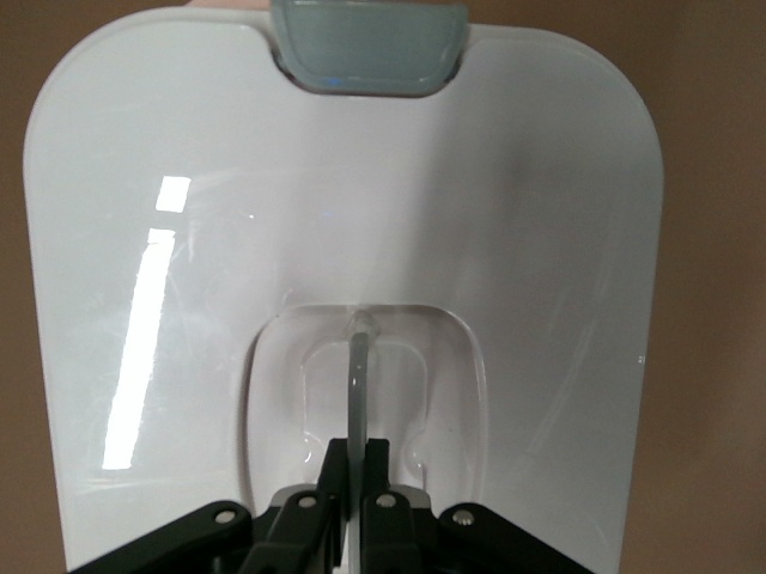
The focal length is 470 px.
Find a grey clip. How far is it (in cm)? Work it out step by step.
Pixel: (368, 47)
Edges: (274, 44), (463, 51)
Size in pixels = √((463 − 274)² + (51 − 44)²) = 189 px
Real size ≈ 6.3 cm
Distance from the camera = focal length × real size / size in pixels = 470 × 6.3 / 189 = 15.7 cm
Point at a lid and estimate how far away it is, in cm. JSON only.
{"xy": [503, 217], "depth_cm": 17.5}
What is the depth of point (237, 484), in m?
0.187
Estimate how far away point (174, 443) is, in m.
0.183
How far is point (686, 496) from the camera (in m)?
0.402
